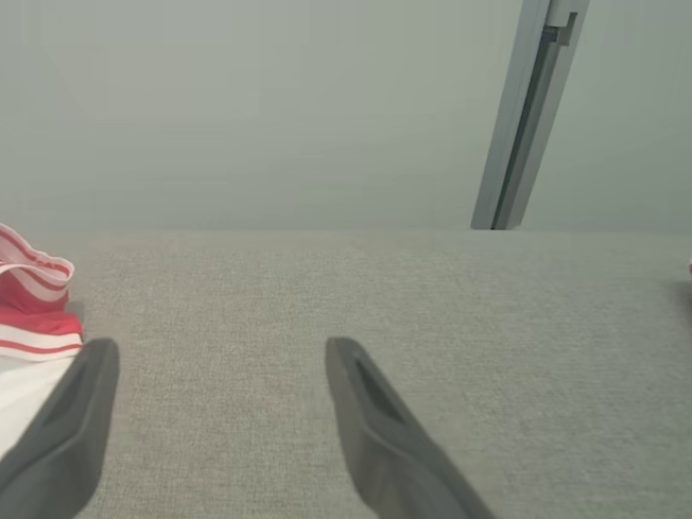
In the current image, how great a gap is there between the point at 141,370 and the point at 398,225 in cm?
53.8

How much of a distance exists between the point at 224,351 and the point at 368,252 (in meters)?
0.162

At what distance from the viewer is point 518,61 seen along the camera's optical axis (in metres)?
0.670

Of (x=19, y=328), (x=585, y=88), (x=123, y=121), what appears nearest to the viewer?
(x=19, y=328)

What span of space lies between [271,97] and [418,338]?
17.49 inches

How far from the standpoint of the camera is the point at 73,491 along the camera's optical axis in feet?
0.225

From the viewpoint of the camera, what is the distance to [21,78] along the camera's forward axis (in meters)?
0.582

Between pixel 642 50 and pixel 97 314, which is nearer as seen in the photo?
pixel 97 314

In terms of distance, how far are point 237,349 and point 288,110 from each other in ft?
1.476

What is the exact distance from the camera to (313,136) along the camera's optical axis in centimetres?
66.9

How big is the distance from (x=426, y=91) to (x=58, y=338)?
0.536m

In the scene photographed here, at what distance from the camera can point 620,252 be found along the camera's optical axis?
1.382 feet

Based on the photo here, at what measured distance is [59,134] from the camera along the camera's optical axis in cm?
61.8

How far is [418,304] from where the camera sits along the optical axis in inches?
12.54

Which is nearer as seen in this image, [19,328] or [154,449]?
[154,449]

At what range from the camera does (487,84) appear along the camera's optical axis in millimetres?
674

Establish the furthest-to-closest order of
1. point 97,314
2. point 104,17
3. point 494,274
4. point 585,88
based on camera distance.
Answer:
point 585,88 > point 104,17 > point 494,274 > point 97,314

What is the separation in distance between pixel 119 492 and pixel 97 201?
0.573m

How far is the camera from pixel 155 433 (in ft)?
0.676

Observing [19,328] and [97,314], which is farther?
[97,314]

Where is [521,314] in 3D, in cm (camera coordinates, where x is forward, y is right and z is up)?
(31.5, 9.5, -3.2)

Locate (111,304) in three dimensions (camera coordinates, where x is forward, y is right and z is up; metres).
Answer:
(0.294, -0.140, -0.026)

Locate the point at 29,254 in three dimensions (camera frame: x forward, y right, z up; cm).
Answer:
(26.2, -17.3, 0.5)
